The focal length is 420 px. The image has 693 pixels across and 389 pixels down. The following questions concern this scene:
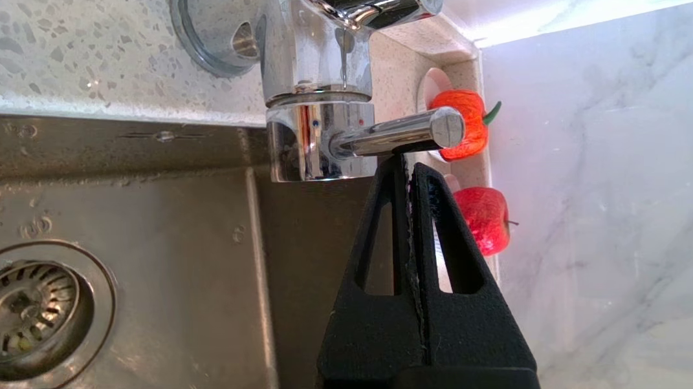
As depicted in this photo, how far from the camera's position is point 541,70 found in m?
0.478

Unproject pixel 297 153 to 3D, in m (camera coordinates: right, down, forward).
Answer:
(-0.021, -0.018, 0.184)

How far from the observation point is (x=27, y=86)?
15.7cm

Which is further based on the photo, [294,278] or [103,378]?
[294,278]

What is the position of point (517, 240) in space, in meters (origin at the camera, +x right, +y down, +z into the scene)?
(0.210, 0.055, 0.510)

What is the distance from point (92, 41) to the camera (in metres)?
0.177

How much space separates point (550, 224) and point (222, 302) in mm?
395

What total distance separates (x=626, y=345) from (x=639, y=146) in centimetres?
22.3

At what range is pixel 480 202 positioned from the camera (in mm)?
455

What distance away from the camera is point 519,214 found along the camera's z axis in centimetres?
50.5

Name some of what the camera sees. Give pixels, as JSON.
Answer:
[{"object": "faucet lever", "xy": [396, 134]}]

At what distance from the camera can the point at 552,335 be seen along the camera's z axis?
0.499 metres

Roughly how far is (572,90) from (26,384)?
585 mm

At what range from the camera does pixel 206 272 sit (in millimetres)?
484

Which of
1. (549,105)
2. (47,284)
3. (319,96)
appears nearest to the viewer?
(319,96)

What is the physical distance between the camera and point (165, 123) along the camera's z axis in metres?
0.219

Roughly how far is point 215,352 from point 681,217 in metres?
0.524

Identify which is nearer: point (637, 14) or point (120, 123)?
point (120, 123)
